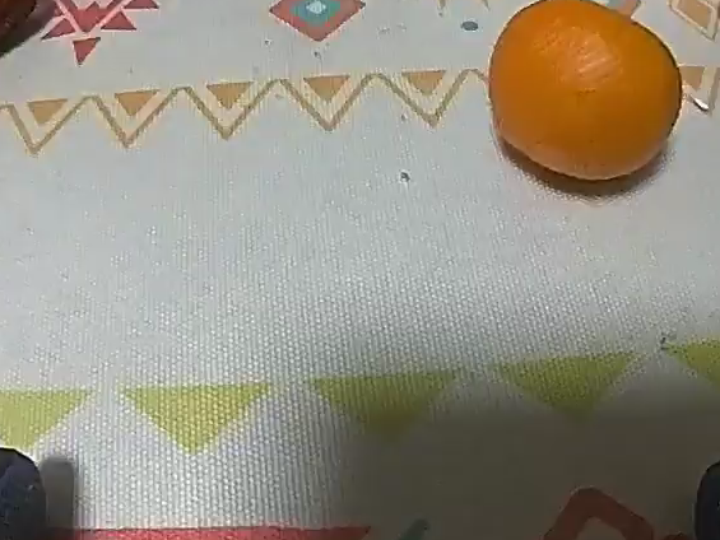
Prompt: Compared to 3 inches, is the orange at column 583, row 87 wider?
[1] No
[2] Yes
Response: 1

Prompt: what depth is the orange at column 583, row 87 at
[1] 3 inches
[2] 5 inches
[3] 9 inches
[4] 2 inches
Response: 2

